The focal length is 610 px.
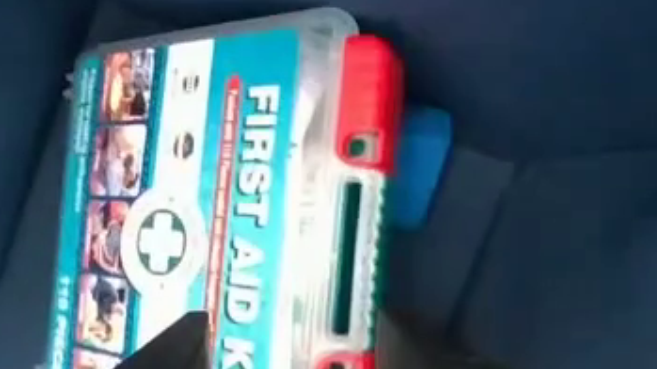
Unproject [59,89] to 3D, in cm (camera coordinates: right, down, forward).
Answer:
(-11.1, -3.9, 24.1)

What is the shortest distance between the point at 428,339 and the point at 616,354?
11.7 cm

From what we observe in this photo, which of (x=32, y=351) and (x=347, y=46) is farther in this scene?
(x=32, y=351)

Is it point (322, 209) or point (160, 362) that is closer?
point (160, 362)

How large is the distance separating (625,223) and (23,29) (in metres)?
0.210

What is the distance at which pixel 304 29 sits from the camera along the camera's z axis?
0.572ft

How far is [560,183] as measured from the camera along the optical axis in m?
0.228

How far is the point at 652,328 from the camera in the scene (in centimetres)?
17.6

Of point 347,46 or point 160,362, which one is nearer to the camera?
point 160,362

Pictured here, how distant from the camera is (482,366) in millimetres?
84

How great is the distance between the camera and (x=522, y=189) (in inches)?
9.74

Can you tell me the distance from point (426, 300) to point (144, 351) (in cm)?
19.2

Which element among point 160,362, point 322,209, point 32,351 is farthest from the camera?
point 32,351

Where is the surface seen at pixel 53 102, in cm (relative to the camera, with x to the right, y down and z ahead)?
(-11.3, -3.4, 24.0)

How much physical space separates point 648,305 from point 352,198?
0.289 ft

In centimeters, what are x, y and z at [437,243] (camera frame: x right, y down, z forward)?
(4.4, 2.5, 26.0)

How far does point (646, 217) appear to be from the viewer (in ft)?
0.624

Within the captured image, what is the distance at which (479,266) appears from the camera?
10.07 inches

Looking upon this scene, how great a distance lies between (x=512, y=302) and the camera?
0.758 ft

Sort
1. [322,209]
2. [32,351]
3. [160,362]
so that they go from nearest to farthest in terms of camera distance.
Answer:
[160,362] → [322,209] → [32,351]

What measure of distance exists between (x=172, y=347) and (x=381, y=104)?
0.103 m

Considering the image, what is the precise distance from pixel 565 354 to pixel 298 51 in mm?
129

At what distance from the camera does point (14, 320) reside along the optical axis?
0.799 feet
